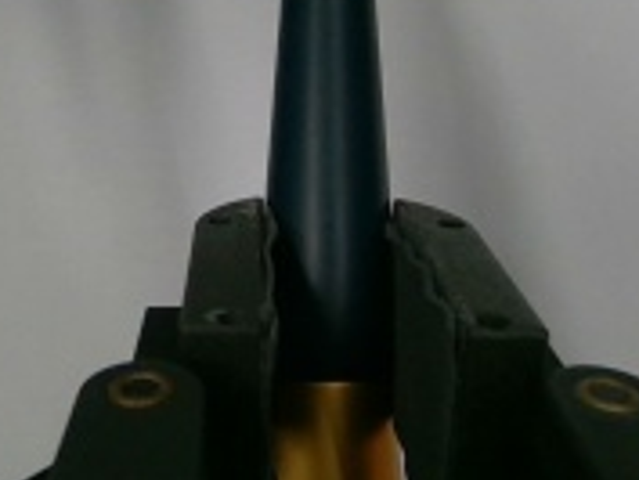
1. How much distance separates the camera from the surface at (x=435, y=398) in meters?
approx. 0.072 metres
2. How much distance separates the camera from the surface at (x=366, y=377) in meters?
approx. 0.084 metres
3. How much distance separates the camera from the surface at (x=388, y=265) in meters?
approx. 0.090 metres
4. How much distance separates the camera from the surface at (x=330, y=149) in meters?
approx. 0.091 metres
5. How much distance separates the camera from the surface at (x=438, y=135) in meters?
approx. 0.206 metres
6. How much distance separates the camera from the surface at (x=561, y=301) in meters?
approx. 0.194 metres
7. Q: distance between the surface at (x=438, y=135) and the surface at (x=435, y=398) in meters?
approx. 0.142 metres
8. I'm wondering how far the surface at (x=34, y=189) is from the surface at (x=388, y=265). In meters, please.
approx. 0.141 metres
